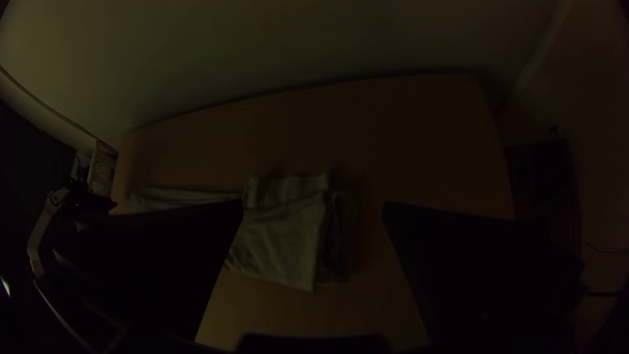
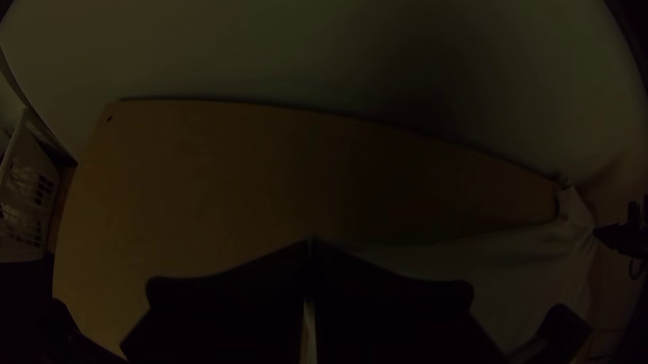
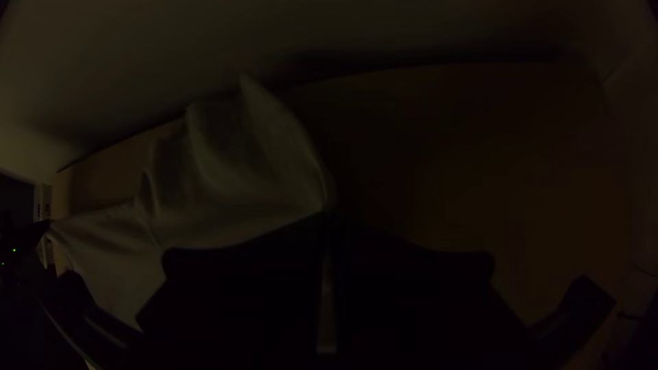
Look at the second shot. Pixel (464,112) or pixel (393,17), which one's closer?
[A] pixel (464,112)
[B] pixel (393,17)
B
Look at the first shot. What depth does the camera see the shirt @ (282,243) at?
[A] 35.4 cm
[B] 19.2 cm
A
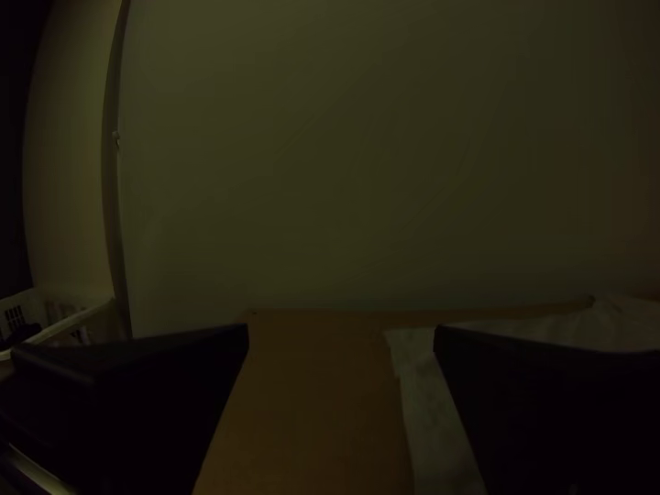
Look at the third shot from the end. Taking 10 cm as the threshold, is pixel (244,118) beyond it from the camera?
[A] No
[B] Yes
B
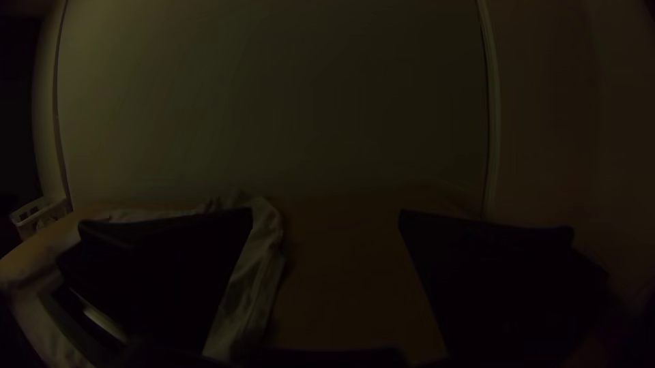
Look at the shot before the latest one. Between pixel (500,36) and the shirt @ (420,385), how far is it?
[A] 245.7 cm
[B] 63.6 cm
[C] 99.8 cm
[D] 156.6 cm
B
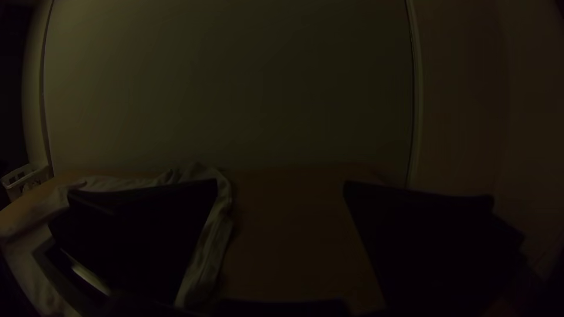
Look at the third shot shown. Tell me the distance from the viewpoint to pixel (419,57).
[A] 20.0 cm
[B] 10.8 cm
A
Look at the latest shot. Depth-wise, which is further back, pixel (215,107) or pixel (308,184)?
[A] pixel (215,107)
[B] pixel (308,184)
A
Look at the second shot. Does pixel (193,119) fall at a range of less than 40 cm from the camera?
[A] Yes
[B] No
A
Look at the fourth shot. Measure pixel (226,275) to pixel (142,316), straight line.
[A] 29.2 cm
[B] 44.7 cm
A
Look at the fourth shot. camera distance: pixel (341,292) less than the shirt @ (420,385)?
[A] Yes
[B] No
B
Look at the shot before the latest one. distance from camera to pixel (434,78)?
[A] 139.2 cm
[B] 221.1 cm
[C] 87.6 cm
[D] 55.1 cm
D
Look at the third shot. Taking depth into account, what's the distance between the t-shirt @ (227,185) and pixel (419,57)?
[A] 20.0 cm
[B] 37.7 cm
A
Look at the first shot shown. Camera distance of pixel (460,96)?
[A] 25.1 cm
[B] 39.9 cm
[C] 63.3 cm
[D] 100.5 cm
B
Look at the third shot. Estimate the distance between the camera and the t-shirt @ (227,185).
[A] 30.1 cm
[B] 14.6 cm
B
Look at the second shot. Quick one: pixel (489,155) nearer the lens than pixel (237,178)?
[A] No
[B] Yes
A
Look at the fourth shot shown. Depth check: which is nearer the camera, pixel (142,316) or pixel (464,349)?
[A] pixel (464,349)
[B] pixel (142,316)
A
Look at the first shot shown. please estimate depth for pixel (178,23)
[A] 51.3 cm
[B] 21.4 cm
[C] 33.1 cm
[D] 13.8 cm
C
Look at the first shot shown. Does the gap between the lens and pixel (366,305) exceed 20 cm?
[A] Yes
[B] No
A
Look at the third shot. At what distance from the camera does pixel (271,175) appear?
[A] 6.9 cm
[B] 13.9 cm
B
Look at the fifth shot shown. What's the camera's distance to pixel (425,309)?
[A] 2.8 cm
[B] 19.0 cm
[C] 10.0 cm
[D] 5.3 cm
B
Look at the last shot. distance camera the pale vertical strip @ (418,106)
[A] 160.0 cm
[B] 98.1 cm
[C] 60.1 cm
C
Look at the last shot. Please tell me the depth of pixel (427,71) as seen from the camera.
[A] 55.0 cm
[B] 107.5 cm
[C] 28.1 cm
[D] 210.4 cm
A
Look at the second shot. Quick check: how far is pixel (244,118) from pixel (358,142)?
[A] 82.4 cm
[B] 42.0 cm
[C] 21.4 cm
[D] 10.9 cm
D
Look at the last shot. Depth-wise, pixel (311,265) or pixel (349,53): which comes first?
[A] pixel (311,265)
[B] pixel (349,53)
A
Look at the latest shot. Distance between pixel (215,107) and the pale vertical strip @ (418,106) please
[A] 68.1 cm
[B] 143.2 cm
A
